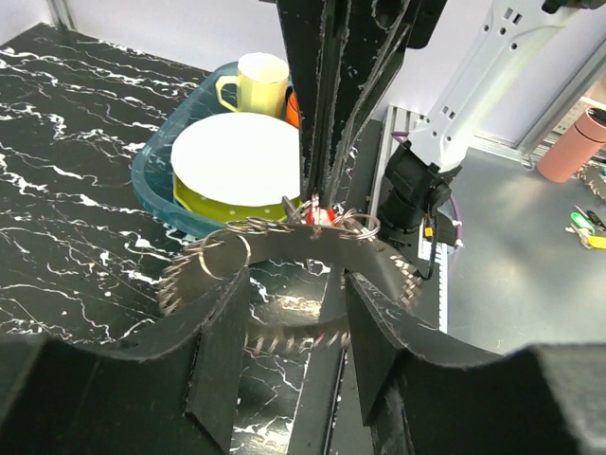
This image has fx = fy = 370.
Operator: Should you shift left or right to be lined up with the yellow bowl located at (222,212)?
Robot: Left.
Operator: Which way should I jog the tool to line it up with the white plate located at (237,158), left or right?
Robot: Left.
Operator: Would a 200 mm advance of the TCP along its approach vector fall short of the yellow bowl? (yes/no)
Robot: Yes.
